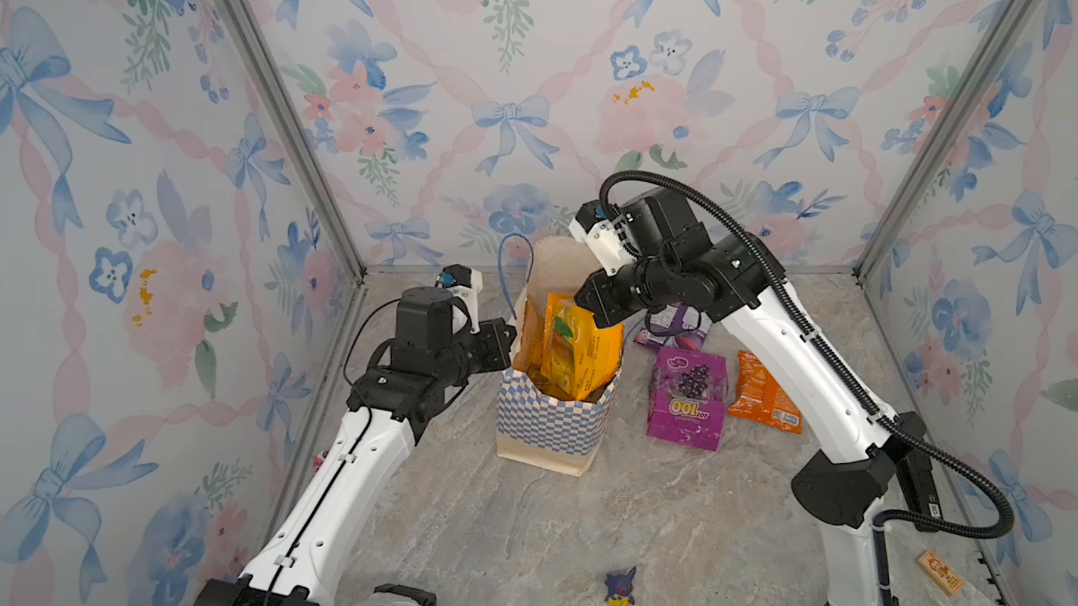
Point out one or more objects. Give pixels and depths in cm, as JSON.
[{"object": "purple toy figure", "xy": [619, 587], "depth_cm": 75.8}]
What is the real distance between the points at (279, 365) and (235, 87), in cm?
46.6
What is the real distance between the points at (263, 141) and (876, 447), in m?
1.02
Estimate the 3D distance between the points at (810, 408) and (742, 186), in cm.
70.8
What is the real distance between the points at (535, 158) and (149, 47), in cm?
59.7
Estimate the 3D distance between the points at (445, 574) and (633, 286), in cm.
55.0
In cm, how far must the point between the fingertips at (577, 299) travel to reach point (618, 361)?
10.4
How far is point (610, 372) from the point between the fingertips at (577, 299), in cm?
11.1
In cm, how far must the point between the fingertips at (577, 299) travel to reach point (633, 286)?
13.9
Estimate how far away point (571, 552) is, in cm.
84.1
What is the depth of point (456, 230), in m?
1.19
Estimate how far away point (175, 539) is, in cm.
70.7
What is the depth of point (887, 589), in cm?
61.4
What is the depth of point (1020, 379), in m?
0.82
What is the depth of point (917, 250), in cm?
108.6
